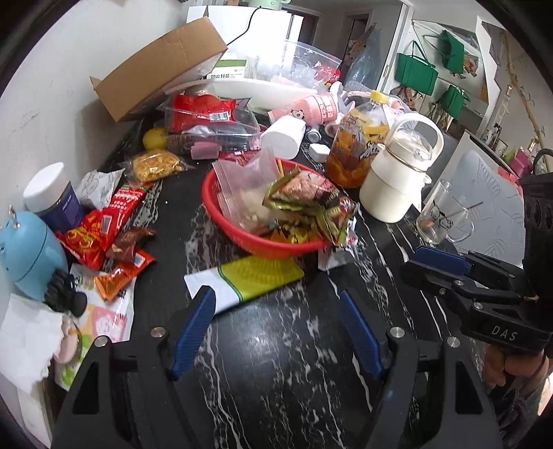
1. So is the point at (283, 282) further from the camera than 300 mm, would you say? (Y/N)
N
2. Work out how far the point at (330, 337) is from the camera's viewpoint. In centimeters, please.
The point at (330, 337) sits about 19.9 cm away.
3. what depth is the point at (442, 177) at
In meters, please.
Approximately 1.340 m.
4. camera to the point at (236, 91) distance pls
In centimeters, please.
It's about 46.6 cm away.
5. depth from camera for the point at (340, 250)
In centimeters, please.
It's roughly 24.5 cm from the lens.
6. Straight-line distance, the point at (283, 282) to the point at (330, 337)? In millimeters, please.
I'd say 80 mm.
